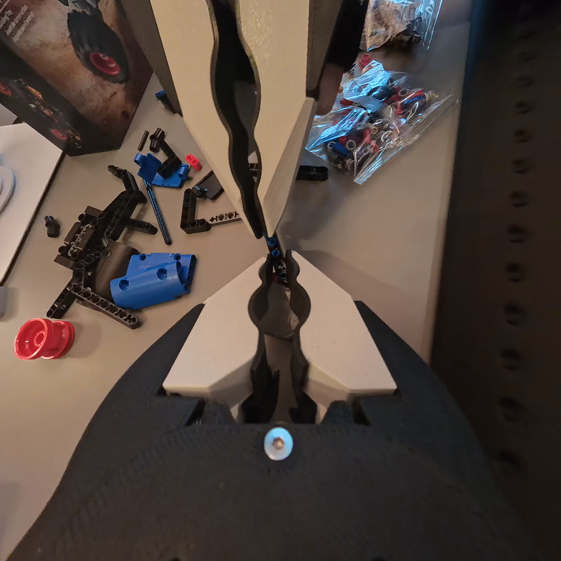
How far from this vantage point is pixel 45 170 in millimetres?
261

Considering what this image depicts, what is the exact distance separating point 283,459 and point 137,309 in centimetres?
17.6

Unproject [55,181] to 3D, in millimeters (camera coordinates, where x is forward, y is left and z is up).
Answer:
(258, 246, 109)

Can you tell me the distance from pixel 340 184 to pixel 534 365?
0.149 m

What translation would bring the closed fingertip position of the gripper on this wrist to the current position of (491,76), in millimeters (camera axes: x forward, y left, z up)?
(7, -142, 122)

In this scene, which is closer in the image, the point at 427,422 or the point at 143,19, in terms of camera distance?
the point at 427,422

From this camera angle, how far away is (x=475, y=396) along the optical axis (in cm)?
10.9

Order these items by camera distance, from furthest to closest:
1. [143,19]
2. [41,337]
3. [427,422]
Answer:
[41,337], [143,19], [427,422]

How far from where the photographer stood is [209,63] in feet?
0.305

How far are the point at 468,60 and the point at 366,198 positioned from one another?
0.137m

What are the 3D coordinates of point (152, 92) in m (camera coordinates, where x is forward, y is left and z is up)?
(0.266, 0.144, 0.212)

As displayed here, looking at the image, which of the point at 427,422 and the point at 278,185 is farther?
the point at 278,185

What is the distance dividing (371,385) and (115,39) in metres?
0.366

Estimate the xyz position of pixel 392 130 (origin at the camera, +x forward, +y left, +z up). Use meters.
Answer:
(0.174, -0.083, 0.111)

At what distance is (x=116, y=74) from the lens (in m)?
0.237

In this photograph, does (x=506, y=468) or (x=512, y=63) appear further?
(x=512, y=63)

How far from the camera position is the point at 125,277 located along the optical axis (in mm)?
177

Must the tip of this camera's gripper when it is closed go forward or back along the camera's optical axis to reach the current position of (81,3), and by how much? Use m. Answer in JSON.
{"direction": "forward", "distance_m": 0.051}

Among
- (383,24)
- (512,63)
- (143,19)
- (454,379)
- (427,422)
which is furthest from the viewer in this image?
(383,24)

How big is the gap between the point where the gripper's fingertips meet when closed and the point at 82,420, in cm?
18.4

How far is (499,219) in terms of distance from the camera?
12.8 cm

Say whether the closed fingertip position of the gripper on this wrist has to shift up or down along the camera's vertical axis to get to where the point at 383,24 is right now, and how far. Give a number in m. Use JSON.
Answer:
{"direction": "up", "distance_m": 0.208}

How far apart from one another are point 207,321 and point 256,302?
0.021m

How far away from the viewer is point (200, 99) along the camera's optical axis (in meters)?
0.100

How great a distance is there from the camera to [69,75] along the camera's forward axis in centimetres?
20.1

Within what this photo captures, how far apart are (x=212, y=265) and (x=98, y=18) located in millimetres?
256

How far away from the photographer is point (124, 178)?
20.8 cm
